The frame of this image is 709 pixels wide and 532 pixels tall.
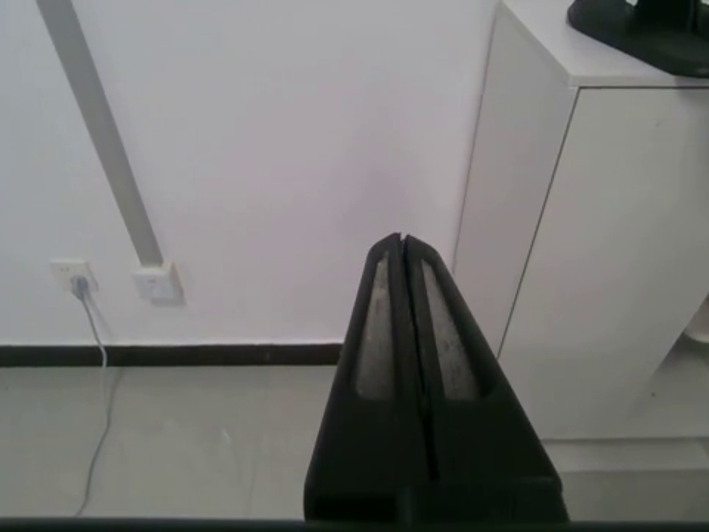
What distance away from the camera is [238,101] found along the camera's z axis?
0.689 metres

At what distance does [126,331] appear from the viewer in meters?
0.981

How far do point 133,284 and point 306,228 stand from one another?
1.142 ft

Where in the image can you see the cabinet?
(631, 237)

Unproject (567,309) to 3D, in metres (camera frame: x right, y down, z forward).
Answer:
(0.265, 0.055, 0.595)

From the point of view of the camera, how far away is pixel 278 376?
40.71 inches

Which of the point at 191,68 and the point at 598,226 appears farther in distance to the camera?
the point at 191,68

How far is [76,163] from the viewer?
73.9 cm

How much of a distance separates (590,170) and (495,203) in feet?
0.588

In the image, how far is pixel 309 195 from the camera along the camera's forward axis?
2.593 ft

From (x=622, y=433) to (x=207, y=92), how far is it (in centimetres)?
86.6

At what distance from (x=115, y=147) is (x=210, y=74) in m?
0.187

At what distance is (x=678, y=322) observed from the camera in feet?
2.025

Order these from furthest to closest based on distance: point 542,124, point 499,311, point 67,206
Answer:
point 67,206
point 499,311
point 542,124

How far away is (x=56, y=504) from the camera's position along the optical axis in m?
0.854

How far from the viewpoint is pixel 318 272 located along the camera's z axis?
0.896m

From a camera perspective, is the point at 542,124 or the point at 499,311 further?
the point at 499,311

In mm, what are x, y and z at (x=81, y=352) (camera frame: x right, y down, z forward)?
(-572, 181, 1006)
